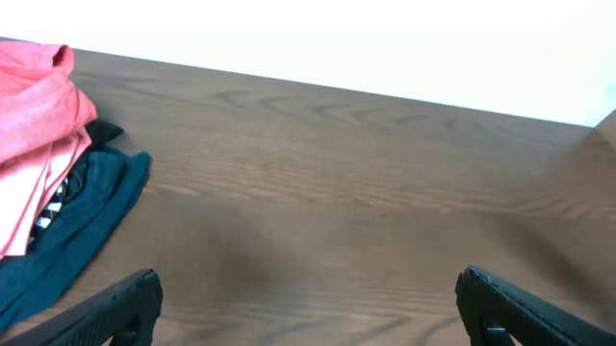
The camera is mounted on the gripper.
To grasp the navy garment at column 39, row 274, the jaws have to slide left.
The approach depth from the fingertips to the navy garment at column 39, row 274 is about 171mm.
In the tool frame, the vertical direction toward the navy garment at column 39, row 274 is down.
